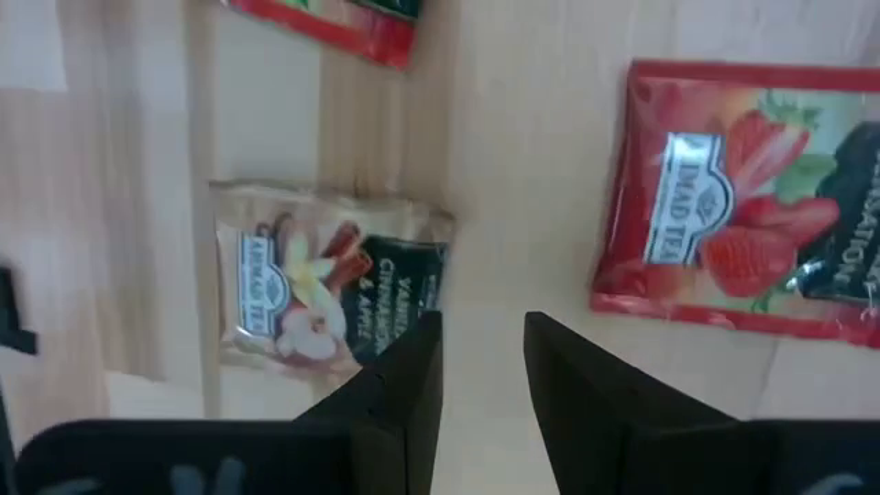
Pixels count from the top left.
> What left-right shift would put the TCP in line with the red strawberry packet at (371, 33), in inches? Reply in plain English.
The horizontal offset in the image from the tool tip to the red strawberry packet at (371, 33) is 1.1 inches left.
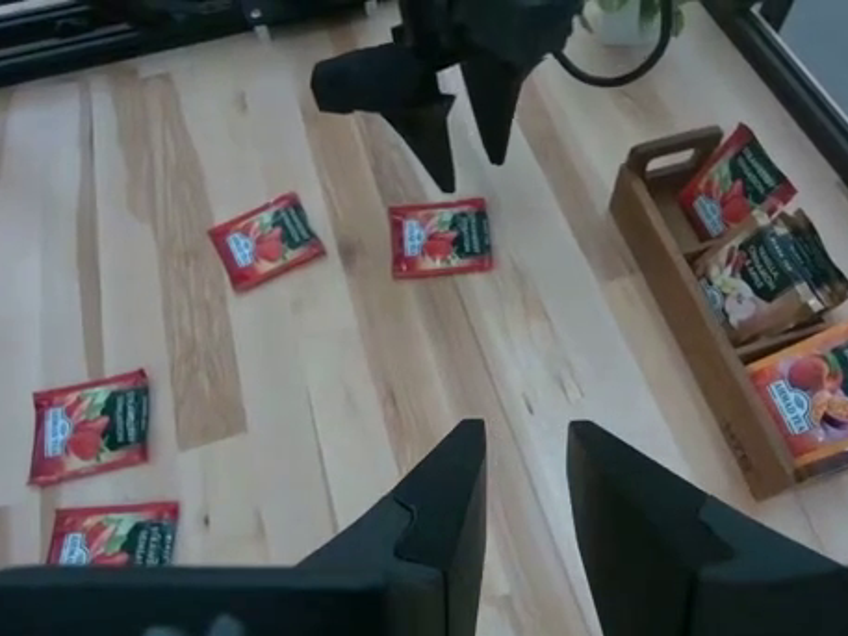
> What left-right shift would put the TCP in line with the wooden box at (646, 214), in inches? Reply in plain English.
The horizontal offset in the image from the tool tip to the wooden box at (646, 214) is 4.3 inches right.
